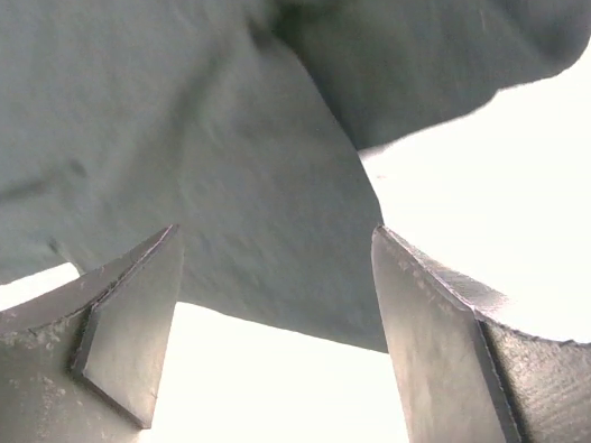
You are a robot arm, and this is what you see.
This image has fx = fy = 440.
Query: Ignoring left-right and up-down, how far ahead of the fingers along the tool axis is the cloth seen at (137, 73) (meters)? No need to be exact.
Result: 0.10 meters
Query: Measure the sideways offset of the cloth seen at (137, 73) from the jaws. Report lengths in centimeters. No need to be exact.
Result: left 7 centimeters
